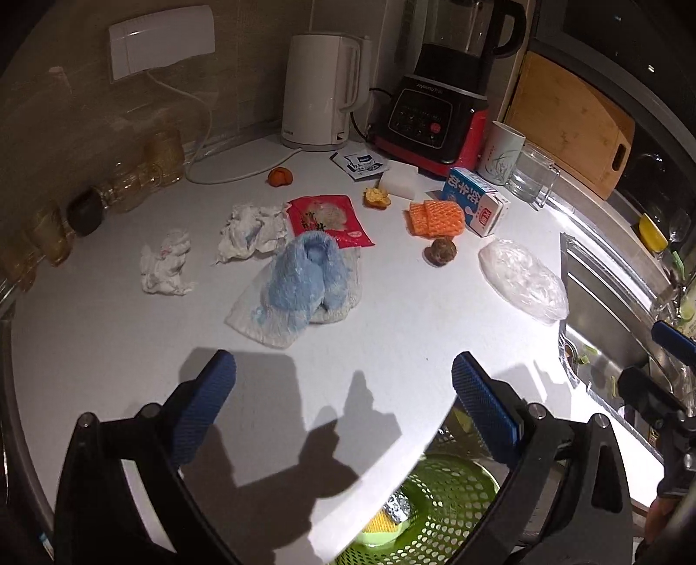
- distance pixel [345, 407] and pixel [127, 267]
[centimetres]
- 30.8 cm
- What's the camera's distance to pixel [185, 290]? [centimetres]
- 24.9 cm
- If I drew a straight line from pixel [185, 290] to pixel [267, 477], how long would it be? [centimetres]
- 19.9 cm
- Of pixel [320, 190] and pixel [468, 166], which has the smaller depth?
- pixel [320, 190]
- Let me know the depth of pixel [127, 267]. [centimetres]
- 26.0 cm
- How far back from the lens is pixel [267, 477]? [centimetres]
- 15.2 cm
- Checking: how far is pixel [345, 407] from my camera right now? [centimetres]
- 19.7 cm
